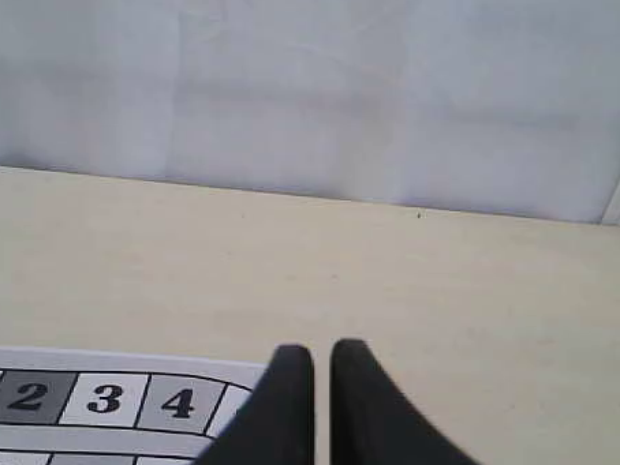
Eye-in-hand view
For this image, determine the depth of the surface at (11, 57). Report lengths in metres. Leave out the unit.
0.663
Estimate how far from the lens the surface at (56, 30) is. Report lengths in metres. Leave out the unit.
0.650
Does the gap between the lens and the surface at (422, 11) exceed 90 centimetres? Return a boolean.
false
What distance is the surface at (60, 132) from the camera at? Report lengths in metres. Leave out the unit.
0.700
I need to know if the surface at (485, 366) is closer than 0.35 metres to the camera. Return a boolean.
false
